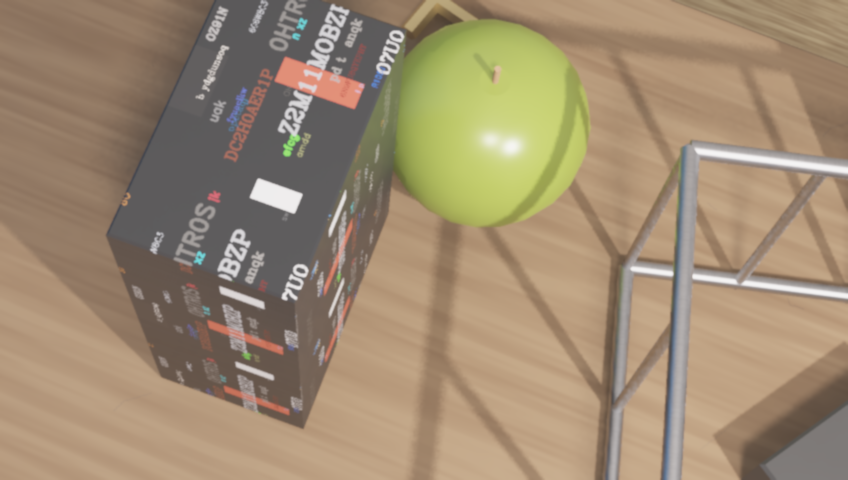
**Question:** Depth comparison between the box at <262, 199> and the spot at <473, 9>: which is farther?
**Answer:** The spot at <473, 9>

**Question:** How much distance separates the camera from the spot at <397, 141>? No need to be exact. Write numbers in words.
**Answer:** Five hundred eighty-nine millimetres

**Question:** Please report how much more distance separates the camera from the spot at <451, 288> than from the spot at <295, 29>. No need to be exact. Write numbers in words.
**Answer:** One hundred forty-three millimetres

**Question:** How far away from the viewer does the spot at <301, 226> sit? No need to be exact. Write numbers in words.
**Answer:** Four hundred fifty-nine millimetres

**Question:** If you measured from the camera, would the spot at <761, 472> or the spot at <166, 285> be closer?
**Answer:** The spot at <166, 285>

